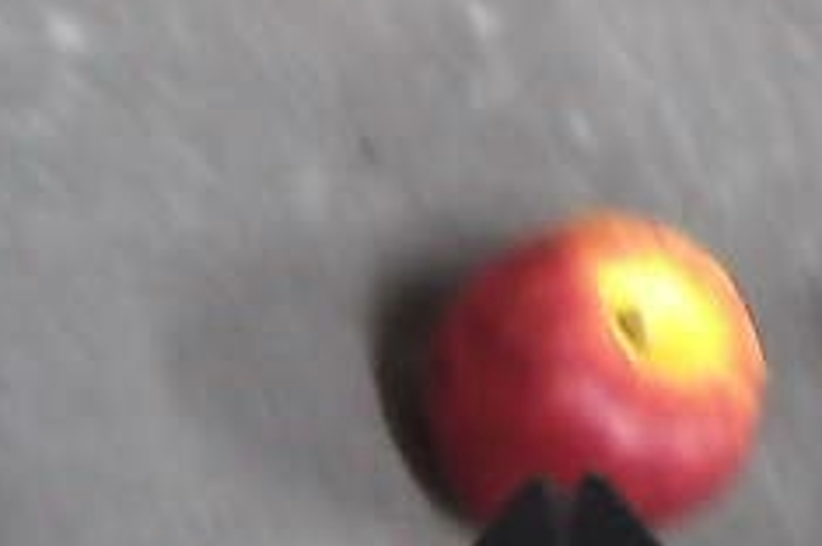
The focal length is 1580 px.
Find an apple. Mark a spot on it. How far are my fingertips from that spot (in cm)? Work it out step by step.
Where the fingertips would meet: at (580, 519), depth ~ 12.3 cm
Apple: at (603, 358), depth ~ 33.3 cm
Forward = object depth - fingertip depth = 33.3 - 12.3 = 21.0 cm
Right of the fingertips ~ 0.6 cm
Down from the fingertips ~ 1.7 cm
Total distance = sqrt(forward**2 + right**2 + down**2) = sqrt(21.0**2 + 0.6**2 + 1.7**2) = 21.1 cm
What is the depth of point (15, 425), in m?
0.322
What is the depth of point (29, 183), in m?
0.355
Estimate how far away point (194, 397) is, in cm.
34.7
